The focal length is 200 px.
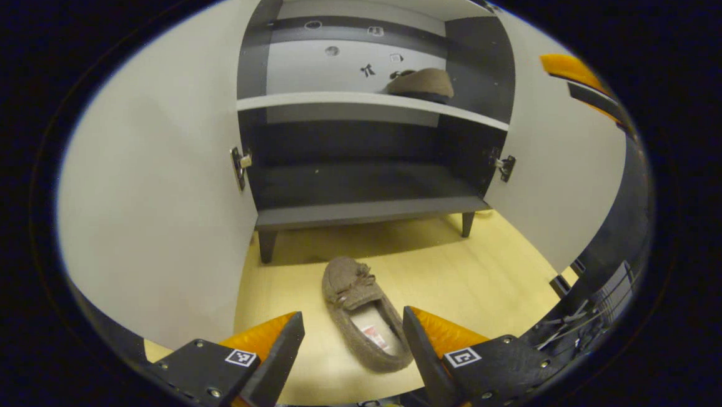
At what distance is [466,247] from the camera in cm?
41.7

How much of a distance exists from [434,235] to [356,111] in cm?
40.1

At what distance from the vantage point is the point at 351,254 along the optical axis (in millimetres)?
397

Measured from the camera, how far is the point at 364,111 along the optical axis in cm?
46.8

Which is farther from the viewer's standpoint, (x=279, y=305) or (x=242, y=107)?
(x=279, y=305)

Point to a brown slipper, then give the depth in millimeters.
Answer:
(364, 311), 264 millimeters

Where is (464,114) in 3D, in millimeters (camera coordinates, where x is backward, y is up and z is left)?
(-235, 149, -152)

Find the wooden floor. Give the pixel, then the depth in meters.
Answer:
[486,280], 0.332 meters

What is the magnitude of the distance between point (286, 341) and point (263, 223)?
0.747 feet

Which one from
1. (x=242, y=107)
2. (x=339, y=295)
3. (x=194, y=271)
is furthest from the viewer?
(x=339, y=295)

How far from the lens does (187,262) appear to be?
0.101m

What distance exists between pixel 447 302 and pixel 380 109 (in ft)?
1.712

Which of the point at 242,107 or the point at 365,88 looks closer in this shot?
the point at 242,107

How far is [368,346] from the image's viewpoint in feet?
0.630

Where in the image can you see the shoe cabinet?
[367, 211]

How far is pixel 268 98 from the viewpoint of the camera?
0.601 ft

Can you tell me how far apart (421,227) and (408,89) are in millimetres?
358

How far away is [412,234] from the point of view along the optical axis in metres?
0.458

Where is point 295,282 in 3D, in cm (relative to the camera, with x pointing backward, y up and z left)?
(-32.9, -16.7, 12.0)

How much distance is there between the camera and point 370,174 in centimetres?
44.8
